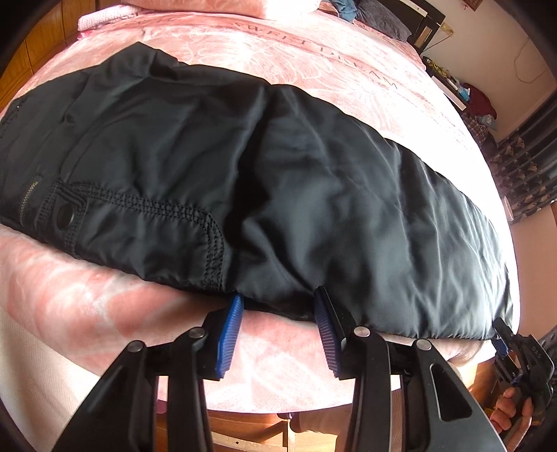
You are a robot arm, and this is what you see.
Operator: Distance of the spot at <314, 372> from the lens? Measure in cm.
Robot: Looks like 11.9 centimetres.
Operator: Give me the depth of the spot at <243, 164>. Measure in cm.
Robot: 13.2 centimetres, roughly.
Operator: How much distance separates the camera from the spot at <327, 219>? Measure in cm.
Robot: Maybe 13.2 centimetres.
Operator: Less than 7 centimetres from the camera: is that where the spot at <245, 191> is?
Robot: no
